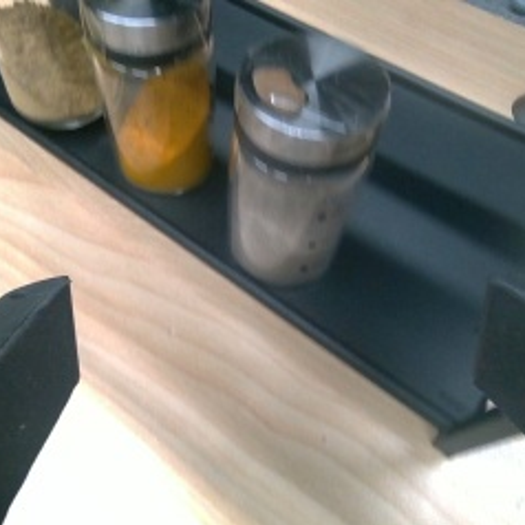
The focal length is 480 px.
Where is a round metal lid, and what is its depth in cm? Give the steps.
Position in the image: (312, 84)
Edge pixels: (237, 101), (387, 101)
Size in pixels = 387 - 237 = 150 px
Real size ≈ 5.6 cm
Depth = focal length * real size / size in pixels = 480 * 5.6 / 150 = 17.9 cm
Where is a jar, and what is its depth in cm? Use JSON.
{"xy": [146, 34], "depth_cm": 19.5}
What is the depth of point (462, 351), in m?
0.238
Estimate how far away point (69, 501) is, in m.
0.216
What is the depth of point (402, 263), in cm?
26.2
